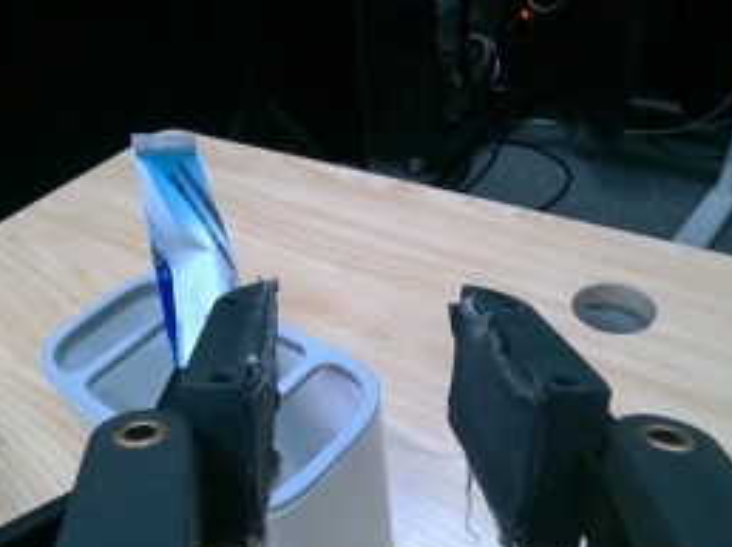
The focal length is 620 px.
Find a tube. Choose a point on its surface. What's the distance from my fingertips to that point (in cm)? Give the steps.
Where the fingertips would meet: pixel (365, 350), depth: about 11.2 cm
Tube: pixel (185, 242), depth: about 23.7 cm
Forward = object depth - fingertip depth = 23.7 - 11.2 = 12.5 cm
Right of the fingertips: about -5.9 cm
Down from the fingertips: about -3.4 cm
Total distance = sqrt(forward^2 + right^2 + down^2) = sqrt(12.5^2 + (-5.9)^2 + (-3.4)^2) = 14.2 cm
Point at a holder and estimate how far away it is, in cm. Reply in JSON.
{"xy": [319, 539], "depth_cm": 21.9}
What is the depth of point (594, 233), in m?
0.45
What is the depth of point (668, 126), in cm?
180.2
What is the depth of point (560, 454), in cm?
7.6
